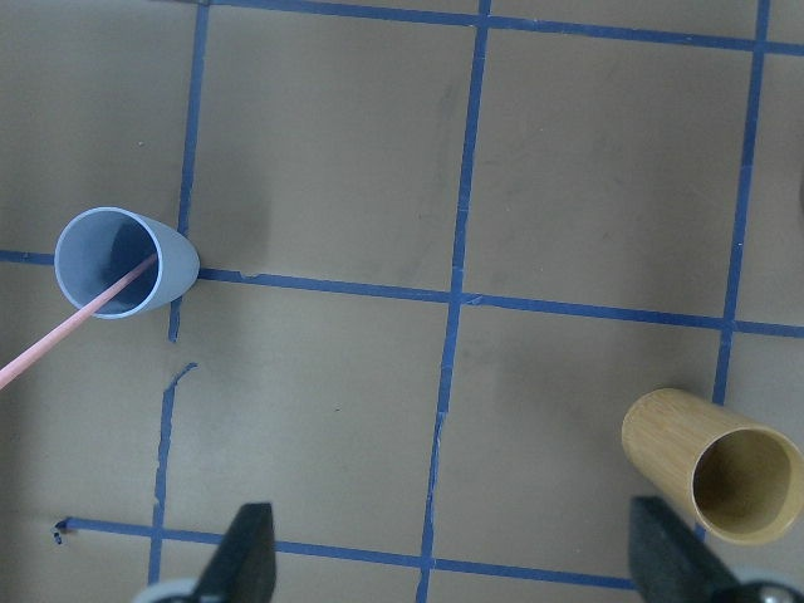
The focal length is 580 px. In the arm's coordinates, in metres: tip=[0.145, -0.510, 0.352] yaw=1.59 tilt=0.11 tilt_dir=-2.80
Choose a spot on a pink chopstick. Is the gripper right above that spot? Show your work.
Pink chopstick: at (45, 344)
Going straight down, the gripper lands at: (434, 372)
Error right in the picture ~ -0.252 m
Error up in the picture ~ 0.039 m
Picture right, in the arm's axes = (cos(yaw), sin(yaw)) = (cos(1.59), sin(1.59)) = (-0.019, 1.000)
Picture up, in the arm's axes = (-sin(yaw), cos(yaw)) = (-1.000, -0.019)
Move = error right * picture right + error up * picture up = -0.252 * (-0.019, 1.000) + 0.039 * (-1.000, -0.019) = (-0.034, -0.253) m
Target = tip + move = (0.145, -0.510) + (-0.034, -0.253) = (0.111, -0.763) m
Length of the move = sqrt((-0.034)**2 + (-0.253)**2) = 0.255 m
Lined up (within 0.02 m)? 0.255 >= 0.02, so no
